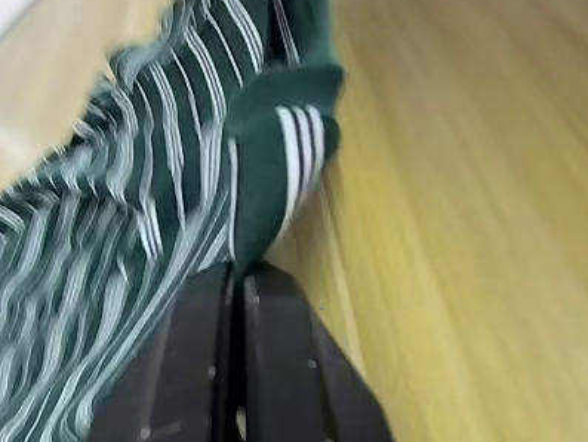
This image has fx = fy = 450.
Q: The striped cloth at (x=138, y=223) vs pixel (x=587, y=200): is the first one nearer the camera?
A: no
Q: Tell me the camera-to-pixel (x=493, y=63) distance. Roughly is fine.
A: Estimated at 18 cm.
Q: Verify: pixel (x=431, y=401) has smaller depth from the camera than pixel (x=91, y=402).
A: yes
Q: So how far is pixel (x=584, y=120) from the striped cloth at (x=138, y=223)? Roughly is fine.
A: Just about 17 cm.
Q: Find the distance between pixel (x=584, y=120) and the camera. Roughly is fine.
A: It's about 15 cm away.
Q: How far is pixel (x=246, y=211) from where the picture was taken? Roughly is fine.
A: Approximately 10 cm.
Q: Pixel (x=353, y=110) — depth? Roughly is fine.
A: I'd estimate 20 cm.
